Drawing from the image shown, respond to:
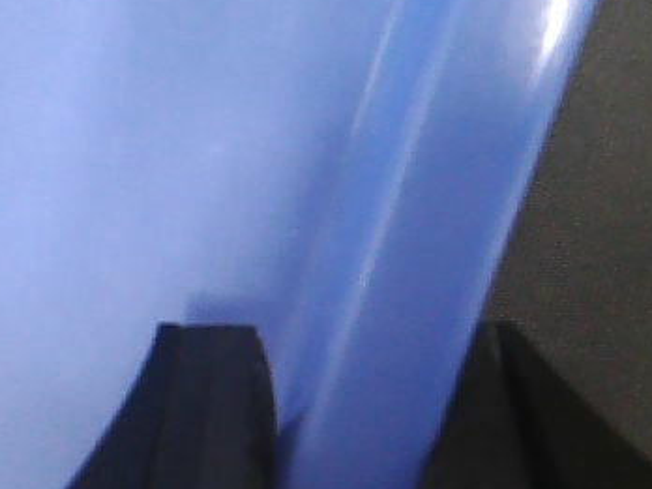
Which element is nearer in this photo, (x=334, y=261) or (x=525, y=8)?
(x=525, y=8)

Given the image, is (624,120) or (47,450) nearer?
(47,450)

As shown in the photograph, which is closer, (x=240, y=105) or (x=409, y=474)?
(x=409, y=474)

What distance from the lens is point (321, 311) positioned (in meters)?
0.134

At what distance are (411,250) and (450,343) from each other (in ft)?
0.038

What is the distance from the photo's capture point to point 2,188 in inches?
5.37

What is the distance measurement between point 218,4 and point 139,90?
0.056ft

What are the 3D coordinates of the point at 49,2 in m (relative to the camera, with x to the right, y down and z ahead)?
(-0.040, -0.035, 0.130)

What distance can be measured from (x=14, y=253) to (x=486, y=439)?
0.079 m

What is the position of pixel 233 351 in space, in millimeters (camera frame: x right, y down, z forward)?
(-10, 12, 105)

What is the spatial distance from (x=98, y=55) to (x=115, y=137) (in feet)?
0.040

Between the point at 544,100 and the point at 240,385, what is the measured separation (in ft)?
0.148

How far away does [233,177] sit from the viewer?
137mm

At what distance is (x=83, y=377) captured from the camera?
0.471ft

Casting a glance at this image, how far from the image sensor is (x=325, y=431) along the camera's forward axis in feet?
0.334

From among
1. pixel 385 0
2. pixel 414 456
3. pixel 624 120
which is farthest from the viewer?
pixel 624 120

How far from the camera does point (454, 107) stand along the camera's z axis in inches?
4.04

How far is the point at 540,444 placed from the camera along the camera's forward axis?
0.286 feet

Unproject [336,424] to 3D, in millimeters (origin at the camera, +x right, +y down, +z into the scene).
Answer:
(1, 19, 101)

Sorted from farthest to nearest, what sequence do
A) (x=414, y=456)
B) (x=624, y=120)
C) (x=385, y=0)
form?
(x=624, y=120)
(x=385, y=0)
(x=414, y=456)

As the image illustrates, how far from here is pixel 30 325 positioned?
0.141 metres

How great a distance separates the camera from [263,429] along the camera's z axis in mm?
97
